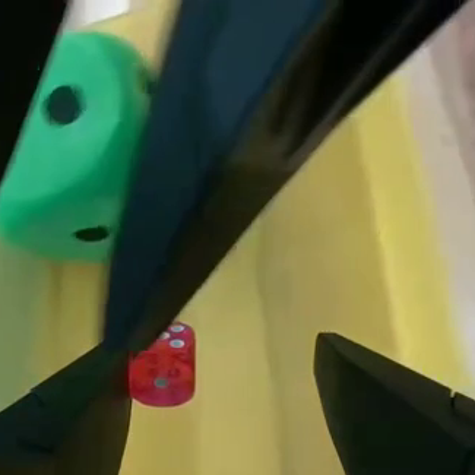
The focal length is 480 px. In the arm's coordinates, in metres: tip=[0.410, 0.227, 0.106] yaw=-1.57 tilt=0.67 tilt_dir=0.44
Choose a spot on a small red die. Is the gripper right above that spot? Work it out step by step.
Small red die: pixel (161, 367)
Spot straight below the gripper: (227, 349)
Offset right in the picture ≈ -0.012 m
Offset up in the picture ≈ -0.004 m
Picture right, in the arm's axes = (cos(yaw), sin(yaw)) = (cos(-1.57), sin(-1.57)) = (0.001, -1.000)
Picture up, in the arm's axes = (-sin(yaw), cos(yaw)) = (1.000, 0.001)
Move = offset right × picture right + offset up × picture up = -0.012 × (0.001, -1.000) + (-0.004) × (1.000, 0.001) = (-0.004, 0.012) m
Target = tip + move = (0.410, 0.227) + (-0.004, 0.012) = (0.406, 0.239) m
Distance to move = √((-0.004)² + 0.012²) = 0.013 m
Lined up (within 0.02 m)? 0.013 < 0.02, so yes
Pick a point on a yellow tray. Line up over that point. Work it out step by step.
Yellow tray: pixel (331, 268)
Spot straight below the gripper: (227, 349)
Offset right in the picture ≈ 0.021 m
Offset up in the picture ≈ 0.046 m
Picture right, in the arm's axes = (cos(yaw), sin(yaw)) = (cos(-1.57), sin(-1.57)) = (0.001, -1.000)
Picture up, in the arm's axes = (-sin(yaw), cos(yaw)) = (1.000, 0.001)
Move = offset right × picture right + offset up × picture up = 0.021 × (0.001, -1.000) + 0.046 × (1.000, 0.001) = (0.046, -0.021) m
Target = tip + move = (0.410, 0.227) + (0.046, -0.021) = (0.456, 0.206) m
Distance to move = √(0.046² + (-0.021)²) = 0.051 m
Lined up before the move (within 0.02 m)? 0.051 ≥ 0.02, so no
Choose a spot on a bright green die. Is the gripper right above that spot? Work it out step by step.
Bright green die: pixel (54, 212)
Spot straight below the gripper: (227, 349)
Offset right in the picture ≈ -0.082 m
Offset up in the picture ≈ 0.060 m
Picture right, in the arm's axes = (cos(yaw), sin(yaw)) = (cos(-1.57), sin(-1.57)) = (0.001, -1.000)
Picture up, in the arm's axes = (-sin(yaw), cos(yaw)) = (1.000, 0.001)
Move = offset right × picture right + offset up × picture up = -0.082 × (0.001, -1.000) + 0.060 × (1.000, 0.001) = (0.060, 0.082) m
Target = tip + move = (0.410, 0.227) + (0.060, 0.082) = (0.470, 0.309) m
Distance to move = √(0.060² + 0.082²) = 0.102 m
Lined up (within 0.02 m)? 0.102 ≥ 0.02, so no
